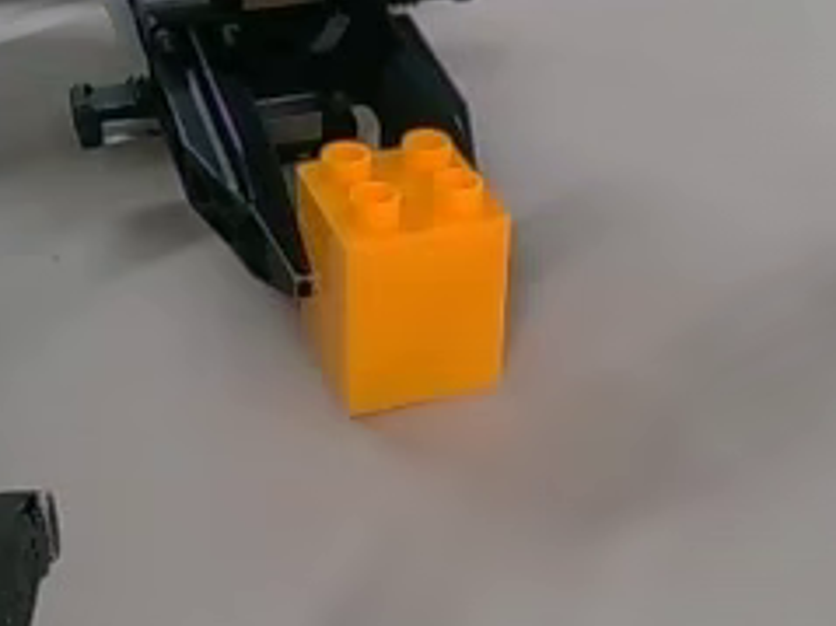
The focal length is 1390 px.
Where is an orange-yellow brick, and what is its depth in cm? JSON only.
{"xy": [407, 232], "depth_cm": 25.3}
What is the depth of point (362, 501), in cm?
25.7
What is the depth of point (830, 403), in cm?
27.4
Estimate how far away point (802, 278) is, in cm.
30.8
